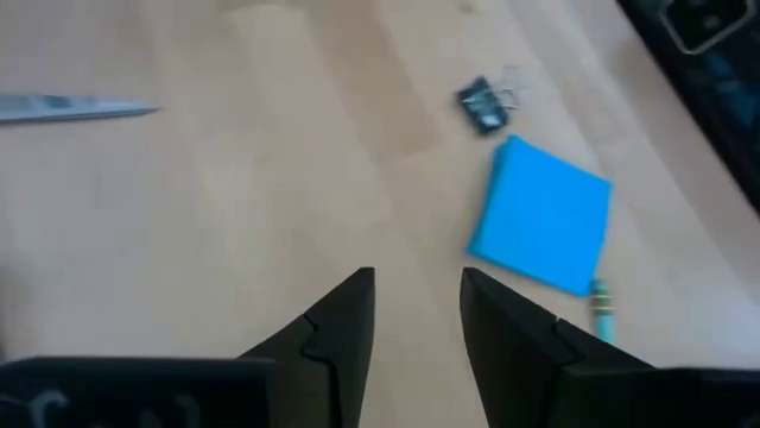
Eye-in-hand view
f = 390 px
[INFO] required lateral move for the clip at [482, 106]: right
[INFO] Vertical direction from the gripper axis to the clip at [482, 106] in wrist view: up
[INFO] gripper approach distance the clip at [482, 106]: 15.8 cm
